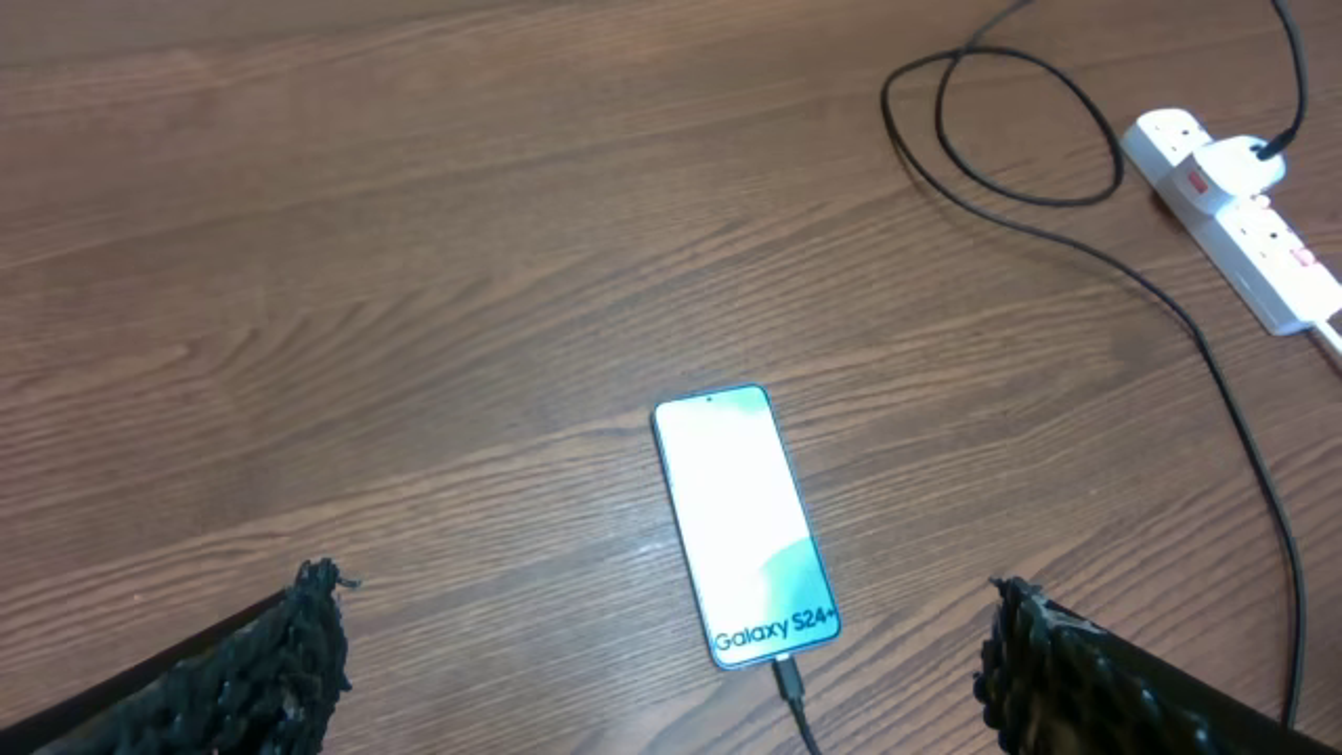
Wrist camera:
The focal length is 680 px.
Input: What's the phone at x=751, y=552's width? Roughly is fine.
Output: Close to 7 cm.
